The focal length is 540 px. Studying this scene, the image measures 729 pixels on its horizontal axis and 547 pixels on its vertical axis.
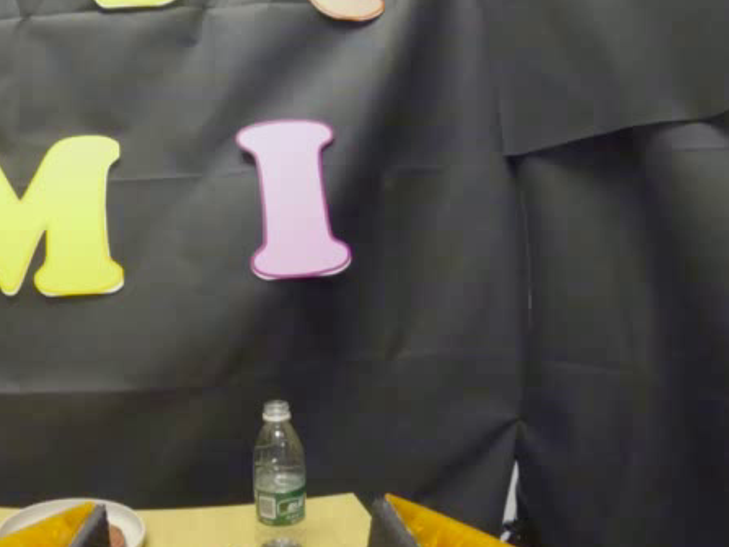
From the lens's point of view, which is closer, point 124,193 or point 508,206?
point 124,193

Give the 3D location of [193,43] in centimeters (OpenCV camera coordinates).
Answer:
(-29.7, -50.6, 87.6)

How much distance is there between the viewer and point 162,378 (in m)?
0.776

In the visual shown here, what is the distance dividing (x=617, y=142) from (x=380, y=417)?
678 millimetres

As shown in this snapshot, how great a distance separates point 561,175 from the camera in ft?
2.966

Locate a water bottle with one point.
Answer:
(278, 480)

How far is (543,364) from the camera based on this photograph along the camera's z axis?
928 mm

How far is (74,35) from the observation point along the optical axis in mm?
793

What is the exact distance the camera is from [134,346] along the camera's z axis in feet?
2.517

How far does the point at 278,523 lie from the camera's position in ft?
1.805

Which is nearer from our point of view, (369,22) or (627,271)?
(627,271)

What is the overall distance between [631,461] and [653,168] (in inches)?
20.30

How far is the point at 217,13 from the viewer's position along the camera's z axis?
89.8cm

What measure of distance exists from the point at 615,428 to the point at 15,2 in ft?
4.690

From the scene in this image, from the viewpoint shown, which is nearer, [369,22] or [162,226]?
[162,226]

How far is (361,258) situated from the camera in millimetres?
918

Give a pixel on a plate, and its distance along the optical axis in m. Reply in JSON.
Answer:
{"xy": [134, 538], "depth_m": 0.550}

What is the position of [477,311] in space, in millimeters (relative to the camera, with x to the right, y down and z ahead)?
(212, 76, 962)

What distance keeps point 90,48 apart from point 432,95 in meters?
0.669
